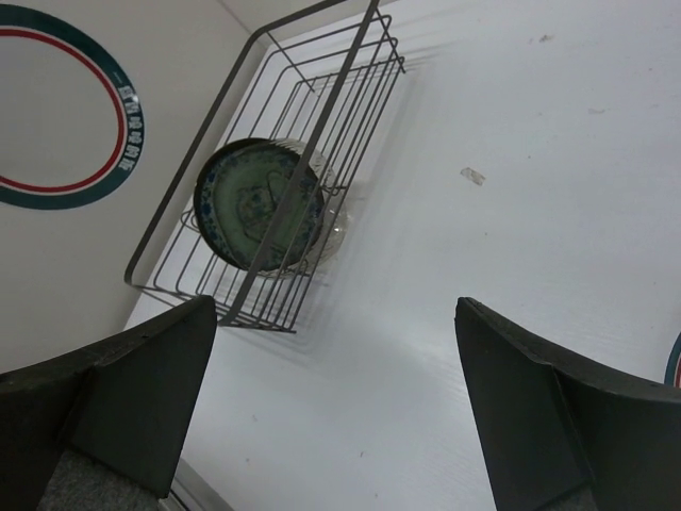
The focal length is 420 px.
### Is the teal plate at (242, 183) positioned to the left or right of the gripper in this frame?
left

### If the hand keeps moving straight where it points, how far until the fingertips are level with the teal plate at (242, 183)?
26.5cm

